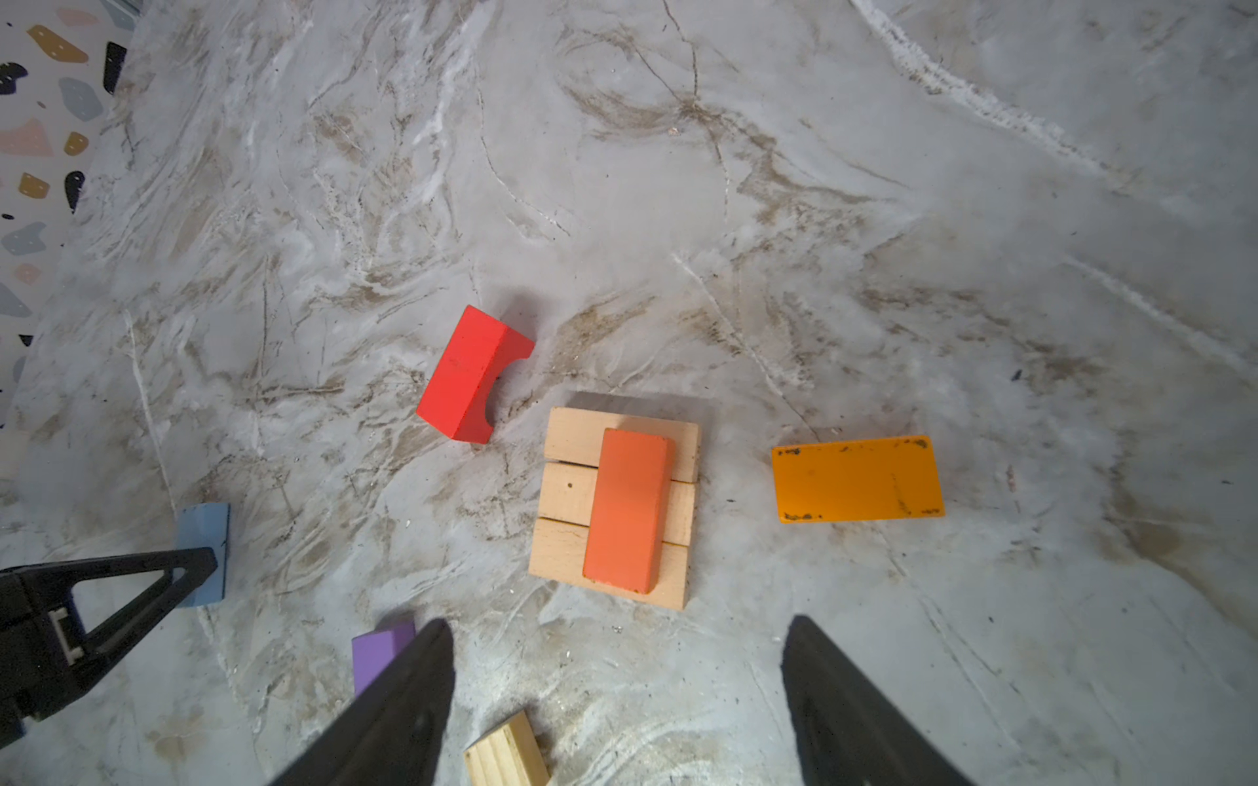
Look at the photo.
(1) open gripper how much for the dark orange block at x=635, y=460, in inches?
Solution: 1.2 inches
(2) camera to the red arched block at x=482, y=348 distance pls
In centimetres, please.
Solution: 22.2 centimetres
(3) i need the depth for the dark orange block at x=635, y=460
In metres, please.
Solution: 0.188 metres
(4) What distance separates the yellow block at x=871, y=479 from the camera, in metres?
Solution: 0.170 metres
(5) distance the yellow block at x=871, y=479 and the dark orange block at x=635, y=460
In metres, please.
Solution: 0.092 metres
